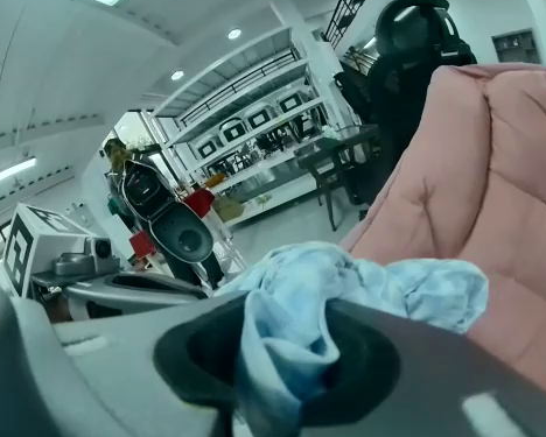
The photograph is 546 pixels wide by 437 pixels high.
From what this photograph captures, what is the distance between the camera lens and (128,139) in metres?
4.40

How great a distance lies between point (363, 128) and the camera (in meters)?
1.10

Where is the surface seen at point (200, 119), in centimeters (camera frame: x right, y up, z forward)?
(-84.2, 111.6, 175.1)

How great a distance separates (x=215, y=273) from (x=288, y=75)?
87.63 inches

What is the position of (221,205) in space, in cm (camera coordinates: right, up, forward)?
(-69.8, 16.8, 231.2)

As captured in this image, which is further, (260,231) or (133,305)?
(260,231)

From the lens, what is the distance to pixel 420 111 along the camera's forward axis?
35.9cm

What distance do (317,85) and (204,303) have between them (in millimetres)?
2431

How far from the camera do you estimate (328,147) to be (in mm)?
770

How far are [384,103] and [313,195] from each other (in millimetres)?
1875

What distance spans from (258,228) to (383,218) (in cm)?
200.2

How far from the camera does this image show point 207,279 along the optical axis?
5.284ft

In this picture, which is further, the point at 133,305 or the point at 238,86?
the point at 238,86

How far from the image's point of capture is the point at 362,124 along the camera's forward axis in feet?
5.77

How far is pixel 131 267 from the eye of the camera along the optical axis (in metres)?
3.29

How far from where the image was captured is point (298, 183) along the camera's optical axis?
2.45 meters

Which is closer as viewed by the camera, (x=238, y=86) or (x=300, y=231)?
(x=300, y=231)

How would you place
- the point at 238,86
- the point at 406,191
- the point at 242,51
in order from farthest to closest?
the point at 238,86 > the point at 242,51 > the point at 406,191

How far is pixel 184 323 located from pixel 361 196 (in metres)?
0.93

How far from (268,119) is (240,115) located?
348 millimetres

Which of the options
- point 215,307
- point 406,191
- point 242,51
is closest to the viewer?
point 215,307

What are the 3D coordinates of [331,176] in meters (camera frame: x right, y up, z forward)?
(0.557, 0.395, 1.576)

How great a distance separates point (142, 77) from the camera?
190.6cm
